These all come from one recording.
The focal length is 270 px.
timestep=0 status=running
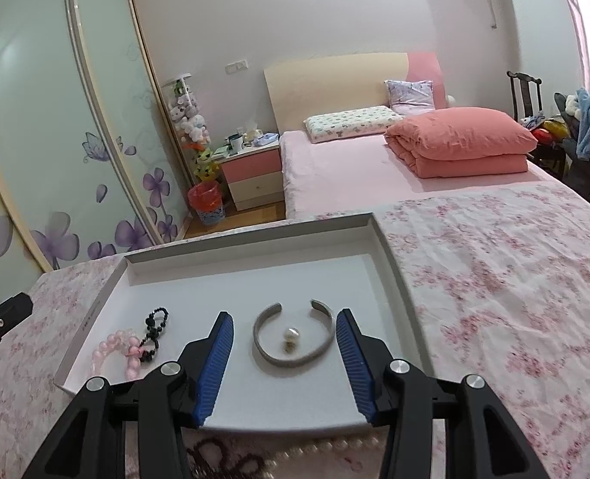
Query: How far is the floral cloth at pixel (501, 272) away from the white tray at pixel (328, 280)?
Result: 0.183 m.
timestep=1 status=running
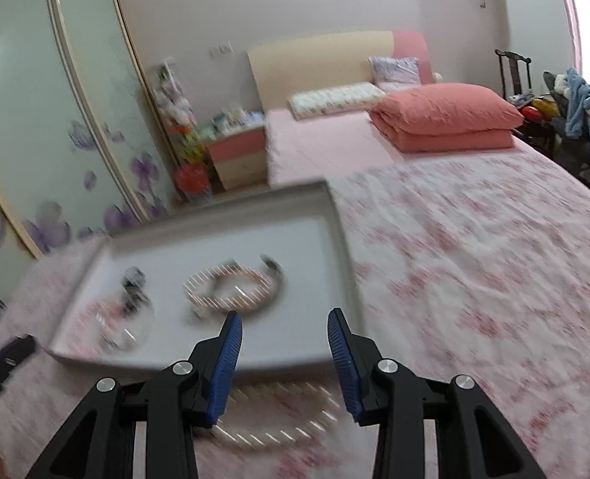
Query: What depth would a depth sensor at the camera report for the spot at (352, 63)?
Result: 1.734 m.
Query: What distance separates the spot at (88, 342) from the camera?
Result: 0.211 m.
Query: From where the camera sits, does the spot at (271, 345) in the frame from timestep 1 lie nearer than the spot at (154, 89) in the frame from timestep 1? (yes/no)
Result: Yes.
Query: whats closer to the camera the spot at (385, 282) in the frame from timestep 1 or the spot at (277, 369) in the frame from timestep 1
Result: The spot at (277, 369) in the frame from timestep 1.
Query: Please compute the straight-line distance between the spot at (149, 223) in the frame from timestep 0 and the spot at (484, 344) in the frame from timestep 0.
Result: 1.746 m.
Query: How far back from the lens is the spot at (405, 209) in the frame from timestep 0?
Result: 0.331 m.
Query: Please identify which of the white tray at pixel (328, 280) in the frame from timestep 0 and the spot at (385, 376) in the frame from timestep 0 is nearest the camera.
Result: The spot at (385, 376) in the frame from timestep 0.
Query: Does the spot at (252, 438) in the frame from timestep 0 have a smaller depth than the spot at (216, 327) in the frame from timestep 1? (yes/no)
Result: Yes.
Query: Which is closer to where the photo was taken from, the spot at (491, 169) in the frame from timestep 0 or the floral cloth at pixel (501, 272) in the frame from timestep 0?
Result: The floral cloth at pixel (501, 272) in the frame from timestep 0.
